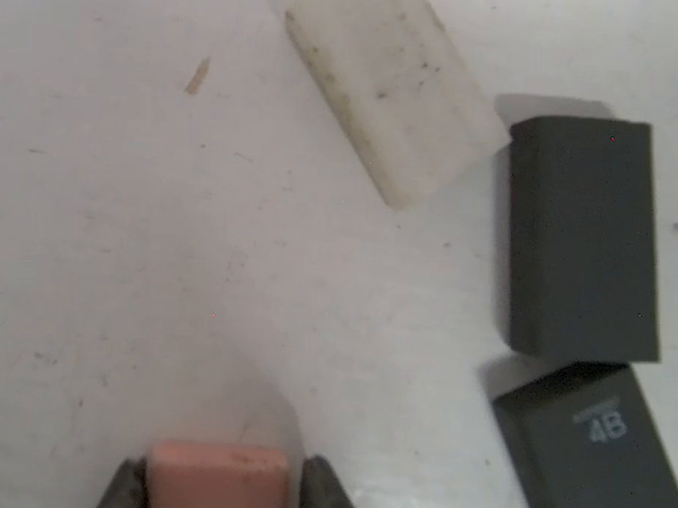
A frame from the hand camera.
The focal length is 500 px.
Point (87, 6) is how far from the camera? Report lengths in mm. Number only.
89
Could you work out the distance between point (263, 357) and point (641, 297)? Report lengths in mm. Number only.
72
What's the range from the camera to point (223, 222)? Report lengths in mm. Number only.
98
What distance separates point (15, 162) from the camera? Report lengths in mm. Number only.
86
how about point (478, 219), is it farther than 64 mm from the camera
yes
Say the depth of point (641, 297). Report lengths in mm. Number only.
112
